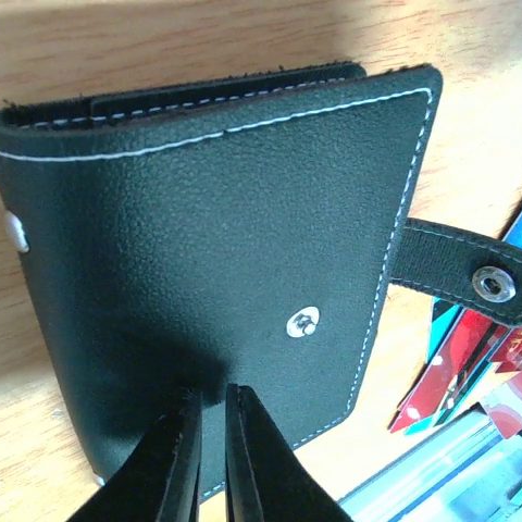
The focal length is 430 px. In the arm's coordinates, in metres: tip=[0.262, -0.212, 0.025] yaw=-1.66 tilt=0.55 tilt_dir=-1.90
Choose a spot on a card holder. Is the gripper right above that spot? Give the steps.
Card holder: pixel (212, 233)
Going straight down, the gripper lands at: (208, 400)
Offset right in the picture ≈ 0.000 m
Offset up in the picture ≈ 0.045 m
Picture right, in the arm's axes = (cos(yaw), sin(yaw)) = (cos(-1.66), sin(-1.66)) = (-0.089, -0.996)
Picture up, in the arm's axes = (-sin(yaw), cos(yaw)) = (0.996, -0.089)
Move = offset right × picture right + offset up × picture up = 0.000 × (-0.089, -0.996) + 0.045 × (0.996, -0.089) = (0.045, -0.004) m
Goal = tip + move = (0.262, -0.212) + (0.045, -0.004) = (0.307, -0.216) m
Length of the move = √(0.045² + (-0.004)²) = 0.045 m
Lined up (within 0.02 m)? 0.045 ≥ 0.02, so no
